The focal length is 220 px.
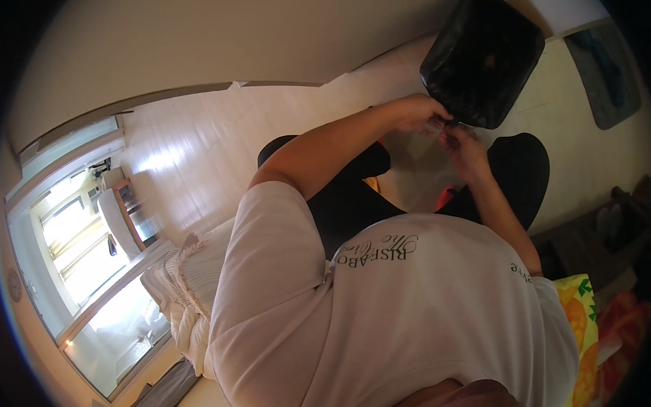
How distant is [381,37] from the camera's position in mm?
478

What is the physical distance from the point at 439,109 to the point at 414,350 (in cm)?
34.2

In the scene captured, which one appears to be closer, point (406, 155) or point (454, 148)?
point (454, 148)

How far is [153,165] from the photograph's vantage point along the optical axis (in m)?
1.449

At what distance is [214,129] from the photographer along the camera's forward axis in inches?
38.86

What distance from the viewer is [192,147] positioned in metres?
1.114

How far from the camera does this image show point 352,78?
64.4 cm

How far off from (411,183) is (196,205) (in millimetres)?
1405

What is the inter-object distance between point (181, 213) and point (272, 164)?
68.17 inches

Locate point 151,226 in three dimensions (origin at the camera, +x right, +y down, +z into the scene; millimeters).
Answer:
(-2287, 287, 2190)

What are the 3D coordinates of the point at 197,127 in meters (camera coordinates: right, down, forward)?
(-0.725, -0.428, 1.032)

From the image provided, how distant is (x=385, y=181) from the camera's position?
30.47 inches

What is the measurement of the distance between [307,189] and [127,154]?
2.669 meters

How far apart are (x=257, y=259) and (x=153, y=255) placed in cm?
228.2

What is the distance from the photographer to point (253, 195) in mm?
252

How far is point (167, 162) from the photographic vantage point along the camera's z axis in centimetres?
131.3

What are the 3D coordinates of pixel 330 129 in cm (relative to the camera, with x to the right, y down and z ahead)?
(0.6, -10.5, 30.0)

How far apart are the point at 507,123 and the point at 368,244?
2.258ft

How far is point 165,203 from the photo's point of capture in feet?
5.445
